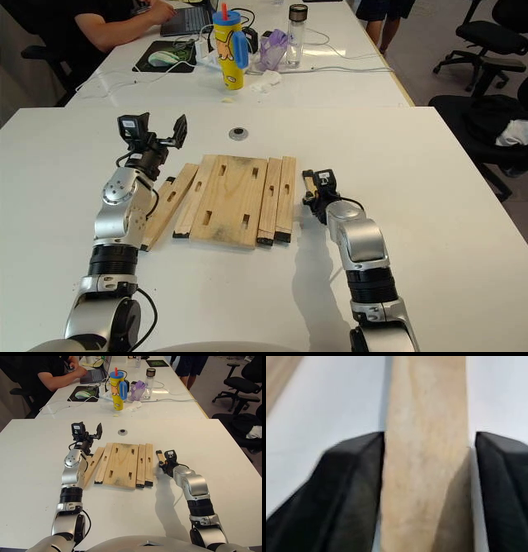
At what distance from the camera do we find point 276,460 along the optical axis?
10.2 cm

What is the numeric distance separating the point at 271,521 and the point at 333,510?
0.014 meters

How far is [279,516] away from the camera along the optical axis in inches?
2.62

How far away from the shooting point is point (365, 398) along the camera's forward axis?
0.109 m

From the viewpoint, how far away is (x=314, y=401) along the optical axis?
109 mm

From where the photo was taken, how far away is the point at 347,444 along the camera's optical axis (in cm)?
8.3

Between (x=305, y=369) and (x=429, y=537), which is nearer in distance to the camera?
(x=429, y=537)

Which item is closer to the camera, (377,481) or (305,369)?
(377,481)

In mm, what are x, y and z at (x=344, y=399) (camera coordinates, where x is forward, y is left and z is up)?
(109, 20, 21)

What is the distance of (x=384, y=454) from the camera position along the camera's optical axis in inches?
3.65

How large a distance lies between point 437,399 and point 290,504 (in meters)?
0.057

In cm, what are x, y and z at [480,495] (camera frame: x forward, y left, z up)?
(9.4, -2.7, -1.4)

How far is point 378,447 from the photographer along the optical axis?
3.53 inches

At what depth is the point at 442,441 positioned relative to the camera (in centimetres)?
9.3

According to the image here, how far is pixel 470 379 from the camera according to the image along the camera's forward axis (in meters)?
0.109

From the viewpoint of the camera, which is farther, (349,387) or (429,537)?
(349,387)

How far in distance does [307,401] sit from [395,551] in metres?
0.063

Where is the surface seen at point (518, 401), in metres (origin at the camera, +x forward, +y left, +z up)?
(0.105, -0.046, 0.020)

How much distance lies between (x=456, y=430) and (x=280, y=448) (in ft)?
0.199

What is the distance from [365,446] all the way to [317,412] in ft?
0.118

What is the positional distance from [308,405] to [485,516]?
0.073m
